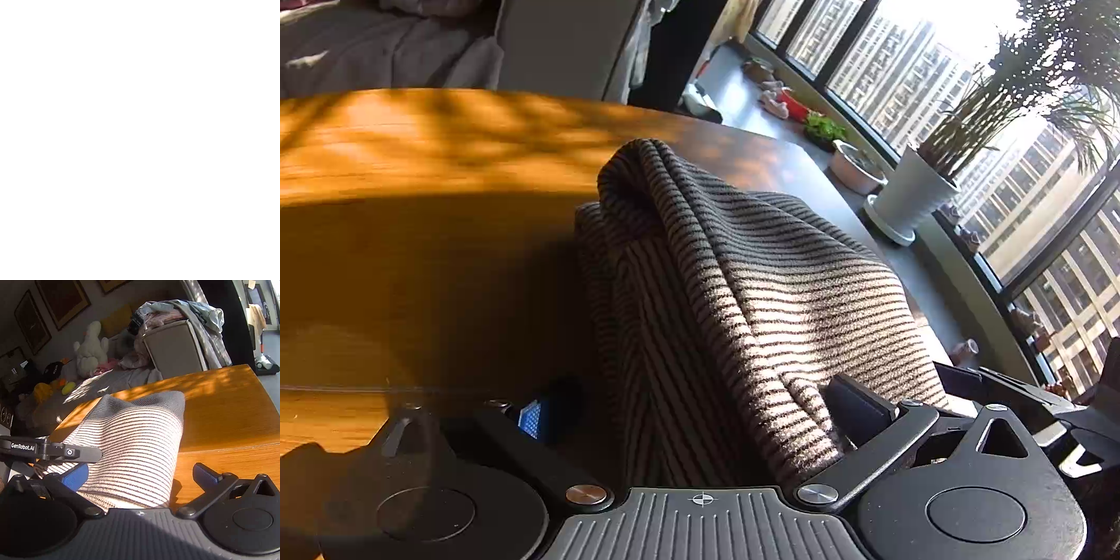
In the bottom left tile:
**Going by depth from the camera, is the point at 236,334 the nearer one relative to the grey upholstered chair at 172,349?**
no

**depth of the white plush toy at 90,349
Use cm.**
144 cm

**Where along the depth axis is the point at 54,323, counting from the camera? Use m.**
1.71 m

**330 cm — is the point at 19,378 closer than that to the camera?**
yes

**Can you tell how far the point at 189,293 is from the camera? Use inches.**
30 in

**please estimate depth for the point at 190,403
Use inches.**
11 in

